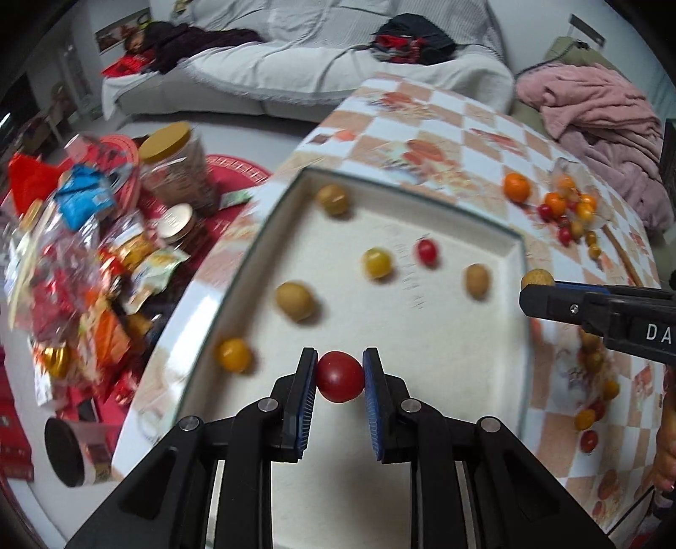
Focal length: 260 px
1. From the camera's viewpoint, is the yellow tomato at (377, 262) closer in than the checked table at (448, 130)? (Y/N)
Y.
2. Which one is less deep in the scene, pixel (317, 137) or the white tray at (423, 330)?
The white tray at (423, 330).
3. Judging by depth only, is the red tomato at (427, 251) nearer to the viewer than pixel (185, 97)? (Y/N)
Y.
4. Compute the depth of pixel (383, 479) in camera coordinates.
5.3 inches.
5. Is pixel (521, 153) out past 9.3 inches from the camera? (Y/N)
Y.
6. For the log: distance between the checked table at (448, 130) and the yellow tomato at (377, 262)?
11.6 inches.
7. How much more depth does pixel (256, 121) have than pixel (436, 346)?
40.7 inches.
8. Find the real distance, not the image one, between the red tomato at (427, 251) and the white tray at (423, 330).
2.4 inches.
